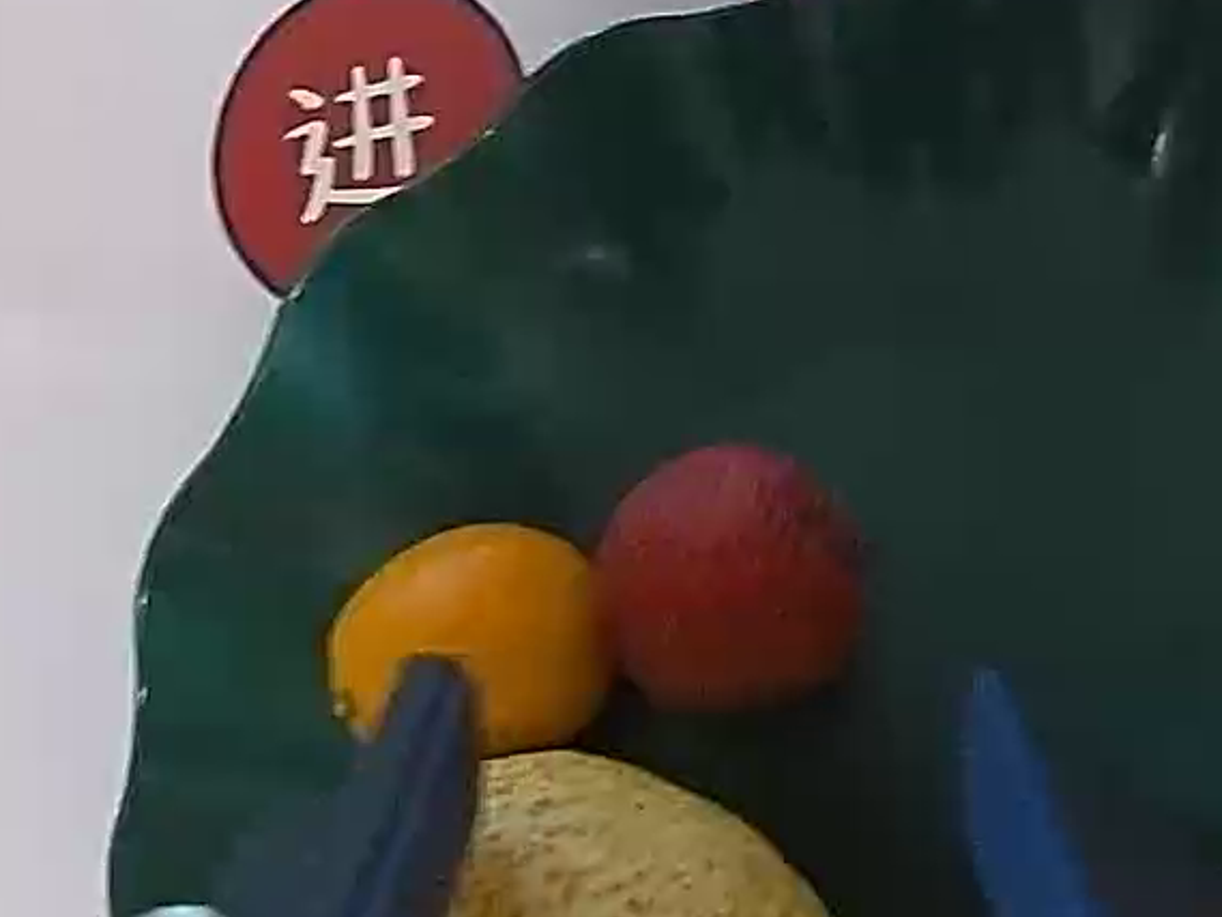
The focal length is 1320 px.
The small red fruit seen at 720,557, when compared with the small orange seen at 482,595 in the photo, sits on the right.
Which way the small red fruit seen at 720,557 moves to reach the dark green plate seen at 1079,267, left or right in the image: right.
Considering only the image's vertical axis, the way the dark green plate seen at 1079,267 lies from the small red fruit seen at 720,557 is up.
